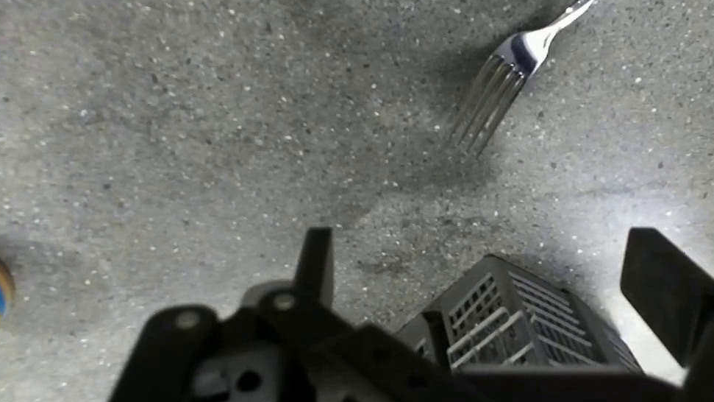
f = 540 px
Operator: Quick one: depth of the holder at (511, 310)? Measure in m. Digits only. Answer "null" if you can't see it.
Robot: 0.290
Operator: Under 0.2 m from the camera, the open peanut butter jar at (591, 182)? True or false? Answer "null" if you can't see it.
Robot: null
